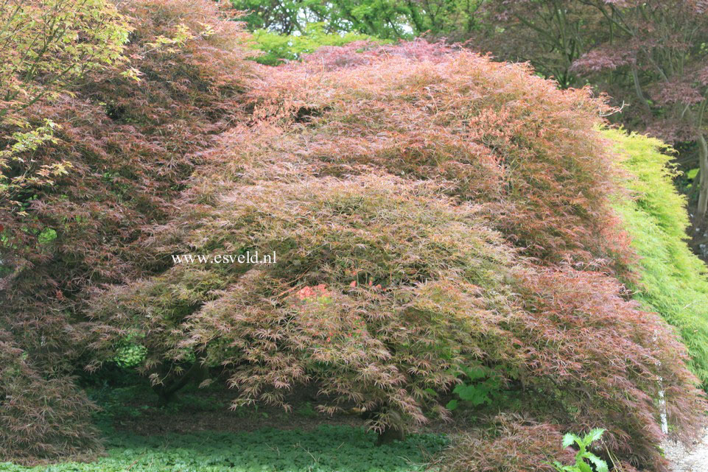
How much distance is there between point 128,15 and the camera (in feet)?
21.2

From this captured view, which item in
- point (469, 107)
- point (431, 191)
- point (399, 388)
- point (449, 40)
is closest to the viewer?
point (399, 388)

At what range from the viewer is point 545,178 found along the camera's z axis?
5.95 m

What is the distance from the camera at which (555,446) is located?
4320 millimetres

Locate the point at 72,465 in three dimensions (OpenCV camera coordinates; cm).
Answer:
(-202, 165, 421)

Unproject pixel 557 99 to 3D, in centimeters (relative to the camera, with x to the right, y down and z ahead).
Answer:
(223, -150, 645)

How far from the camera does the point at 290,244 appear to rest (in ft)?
15.3

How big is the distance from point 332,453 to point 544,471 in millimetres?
1647

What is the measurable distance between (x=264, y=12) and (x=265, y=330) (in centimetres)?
1521

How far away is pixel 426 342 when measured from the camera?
4203 millimetres

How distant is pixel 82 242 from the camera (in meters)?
5.45

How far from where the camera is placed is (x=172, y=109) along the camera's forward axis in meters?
6.61

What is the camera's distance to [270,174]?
18.2 ft

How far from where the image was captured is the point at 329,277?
14.6 feet

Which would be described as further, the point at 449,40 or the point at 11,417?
the point at 449,40

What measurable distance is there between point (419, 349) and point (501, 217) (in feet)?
5.61

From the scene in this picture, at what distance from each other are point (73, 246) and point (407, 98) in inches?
146

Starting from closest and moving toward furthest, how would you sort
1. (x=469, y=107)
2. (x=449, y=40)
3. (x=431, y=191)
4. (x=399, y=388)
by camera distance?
(x=399, y=388)
(x=431, y=191)
(x=469, y=107)
(x=449, y=40)

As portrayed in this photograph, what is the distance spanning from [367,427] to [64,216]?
3.39 metres

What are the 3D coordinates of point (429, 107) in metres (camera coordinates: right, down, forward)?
(0.81, -1.38, 6.27)

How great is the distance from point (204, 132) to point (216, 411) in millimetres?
3068

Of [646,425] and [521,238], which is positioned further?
[521,238]

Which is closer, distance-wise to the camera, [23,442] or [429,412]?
[23,442]
